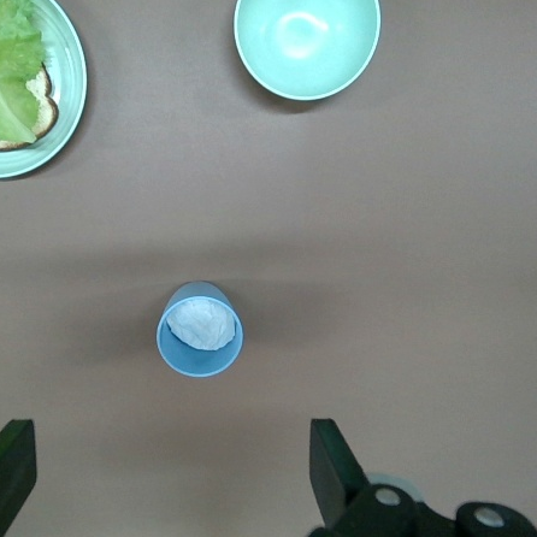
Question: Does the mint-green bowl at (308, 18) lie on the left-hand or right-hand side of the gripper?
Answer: right

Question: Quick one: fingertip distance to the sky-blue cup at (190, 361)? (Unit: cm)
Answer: roughly 31 cm

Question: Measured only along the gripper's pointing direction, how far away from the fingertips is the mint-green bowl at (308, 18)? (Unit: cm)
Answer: roughly 33 cm

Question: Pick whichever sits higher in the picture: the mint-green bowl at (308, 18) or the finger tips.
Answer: the mint-green bowl at (308, 18)

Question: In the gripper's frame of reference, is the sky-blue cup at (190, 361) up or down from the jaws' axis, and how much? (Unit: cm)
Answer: 7 cm down

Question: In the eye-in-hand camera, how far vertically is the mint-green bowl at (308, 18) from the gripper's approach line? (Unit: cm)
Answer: 27 cm up

